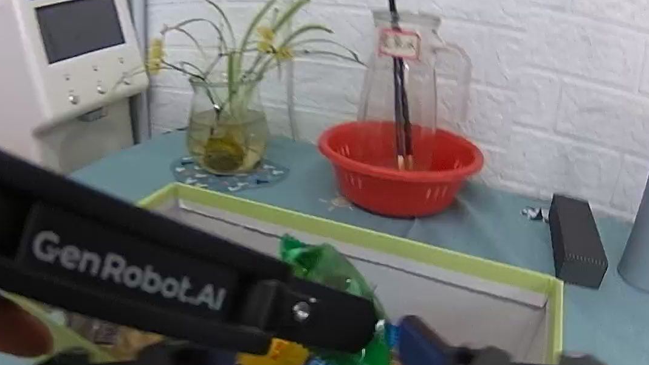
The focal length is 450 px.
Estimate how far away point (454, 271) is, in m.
0.259
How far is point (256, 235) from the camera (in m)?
0.313
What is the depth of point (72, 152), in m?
0.689
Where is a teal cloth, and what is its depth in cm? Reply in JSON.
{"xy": [615, 323], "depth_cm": 32.0}
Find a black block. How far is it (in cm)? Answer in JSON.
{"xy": [577, 249], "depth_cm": 37.7}
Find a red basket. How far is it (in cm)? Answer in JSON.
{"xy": [378, 189], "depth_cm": 45.6}
